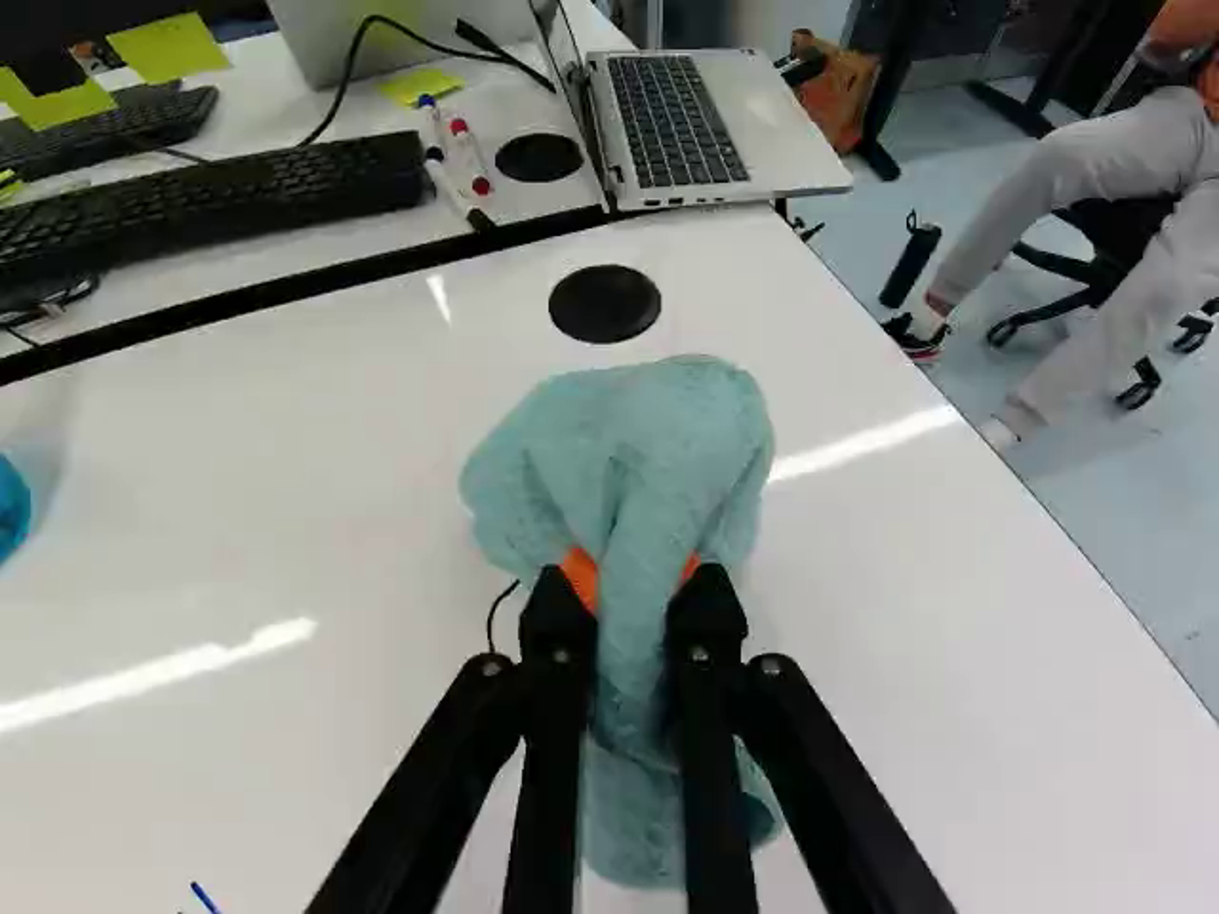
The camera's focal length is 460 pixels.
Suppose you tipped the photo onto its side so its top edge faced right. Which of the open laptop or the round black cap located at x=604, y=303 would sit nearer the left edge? the round black cap
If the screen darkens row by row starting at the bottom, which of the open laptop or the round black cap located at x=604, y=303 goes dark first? the round black cap
